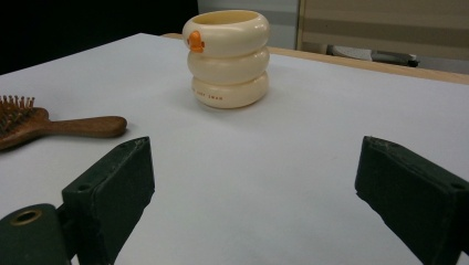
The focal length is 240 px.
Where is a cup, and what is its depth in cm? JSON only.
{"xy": [225, 35], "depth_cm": 24.6}
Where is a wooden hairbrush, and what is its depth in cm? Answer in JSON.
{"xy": [27, 124], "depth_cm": 26.8}
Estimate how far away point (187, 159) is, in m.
0.232
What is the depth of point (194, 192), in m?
0.198
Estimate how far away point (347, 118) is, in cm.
26.9
